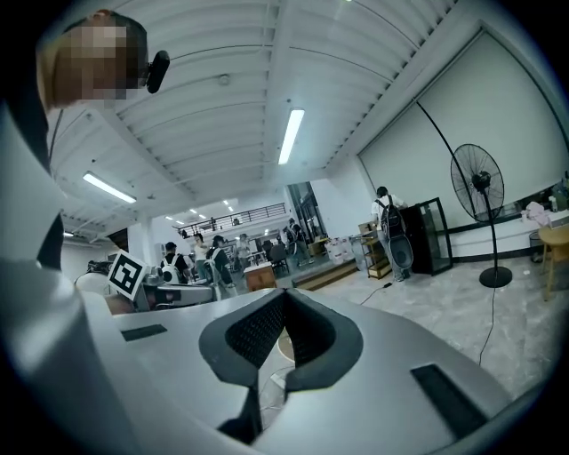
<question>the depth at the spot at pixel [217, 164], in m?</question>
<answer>2.39 m.</answer>
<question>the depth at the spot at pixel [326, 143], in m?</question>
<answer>2.69 m.</answer>
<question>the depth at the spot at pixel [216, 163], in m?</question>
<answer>2.36 m.</answer>
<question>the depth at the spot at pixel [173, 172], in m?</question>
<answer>2.08 m.</answer>
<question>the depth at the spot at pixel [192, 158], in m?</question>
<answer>1.97 m.</answer>
